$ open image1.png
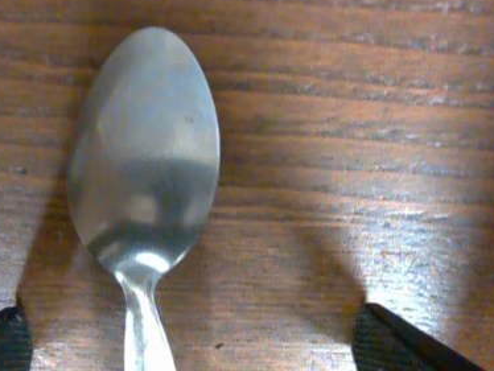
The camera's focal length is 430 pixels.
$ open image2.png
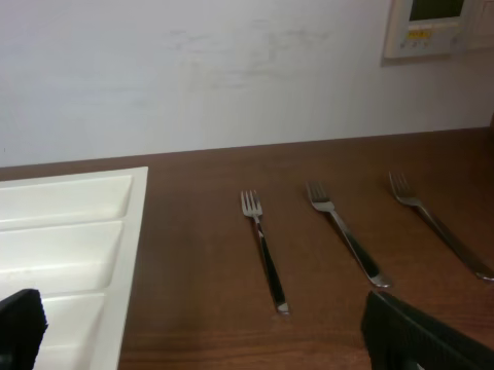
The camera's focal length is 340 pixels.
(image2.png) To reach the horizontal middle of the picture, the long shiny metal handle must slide left.
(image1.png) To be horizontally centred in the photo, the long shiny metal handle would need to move right.
